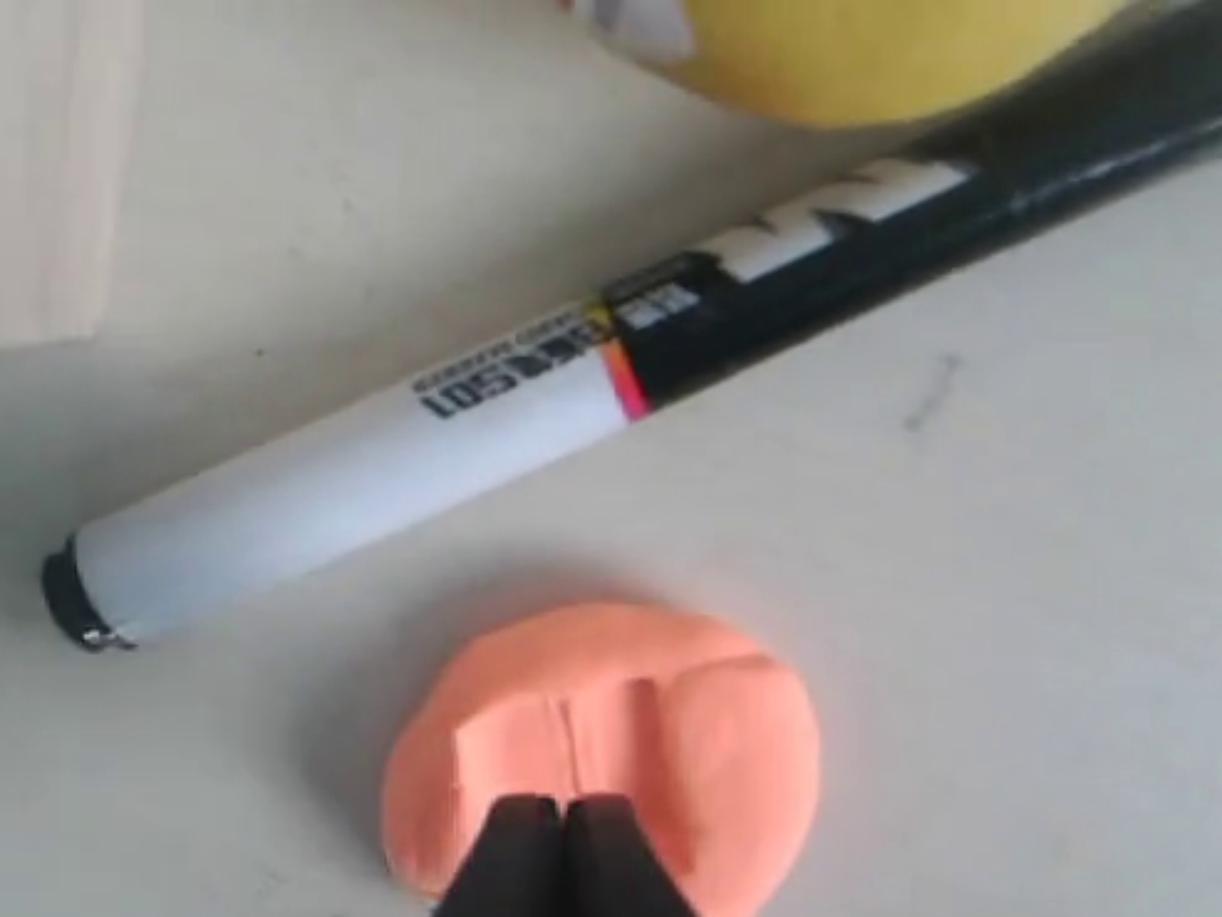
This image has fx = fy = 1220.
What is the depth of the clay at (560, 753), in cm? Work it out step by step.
Actual size ≈ 5.1 cm
Endpoints: (403, 730), (820, 791)
Size in pixels = √((820 − 403)² + (791 − 730)²) = 421 px
Distance = focal length × actual size / size in pixels = 1220 × 5.1 / 421 = 14.8 cm
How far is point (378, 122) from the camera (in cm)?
14.0
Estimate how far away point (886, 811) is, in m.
0.16
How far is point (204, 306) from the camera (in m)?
0.14
